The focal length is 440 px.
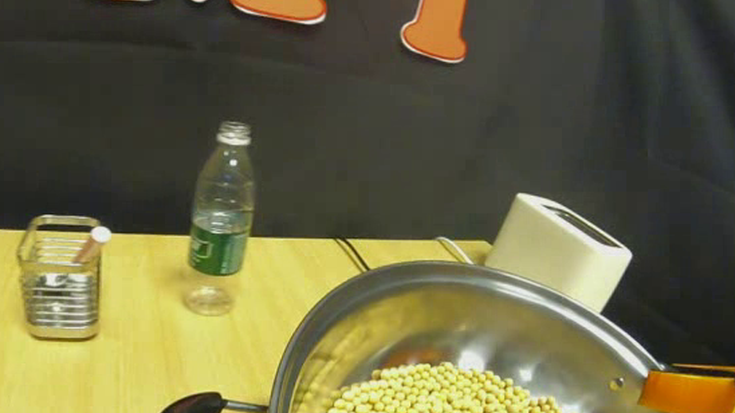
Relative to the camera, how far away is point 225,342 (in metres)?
0.39

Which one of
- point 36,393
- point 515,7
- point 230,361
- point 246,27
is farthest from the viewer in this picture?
point 515,7

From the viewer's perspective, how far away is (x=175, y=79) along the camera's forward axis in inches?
22.34

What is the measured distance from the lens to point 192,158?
0.64 meters

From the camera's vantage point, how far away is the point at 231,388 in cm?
33.0

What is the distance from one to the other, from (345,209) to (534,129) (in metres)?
0.52

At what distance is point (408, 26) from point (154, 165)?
520 millimetres

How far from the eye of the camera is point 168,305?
412mm

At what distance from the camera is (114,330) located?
34.7cm

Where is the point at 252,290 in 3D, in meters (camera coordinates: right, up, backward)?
(-0.133, -0.114, -0.487)

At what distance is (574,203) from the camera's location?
1108 mm

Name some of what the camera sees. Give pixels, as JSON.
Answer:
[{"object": "water bottle", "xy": [220, 211]}, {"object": "wire holder", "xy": [61, 276]}]

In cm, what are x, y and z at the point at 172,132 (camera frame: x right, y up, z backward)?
(-29.3, 13.5, -60.1)

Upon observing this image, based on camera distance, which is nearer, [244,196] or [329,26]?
[244,196]

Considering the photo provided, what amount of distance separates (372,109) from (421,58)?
150 mm

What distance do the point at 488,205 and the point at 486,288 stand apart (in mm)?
758

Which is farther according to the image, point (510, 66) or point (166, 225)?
point (510, 66)

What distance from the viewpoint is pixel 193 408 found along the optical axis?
0.12 meters
